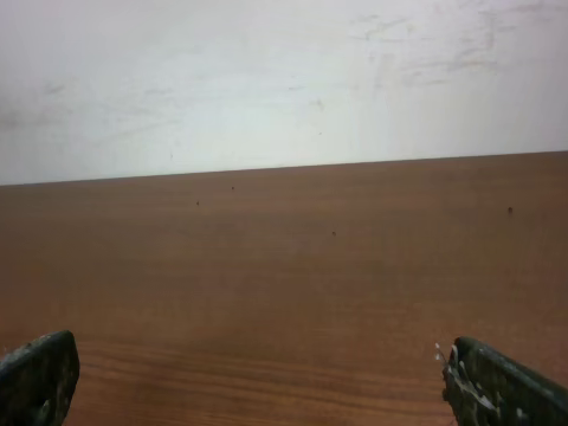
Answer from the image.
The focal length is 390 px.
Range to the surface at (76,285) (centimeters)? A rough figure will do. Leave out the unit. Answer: 43
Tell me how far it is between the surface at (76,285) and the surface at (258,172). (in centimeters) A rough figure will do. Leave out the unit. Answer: 33
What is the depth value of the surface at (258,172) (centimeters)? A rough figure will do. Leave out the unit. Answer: 64
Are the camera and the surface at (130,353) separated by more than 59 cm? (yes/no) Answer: No
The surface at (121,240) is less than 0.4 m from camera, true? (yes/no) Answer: No
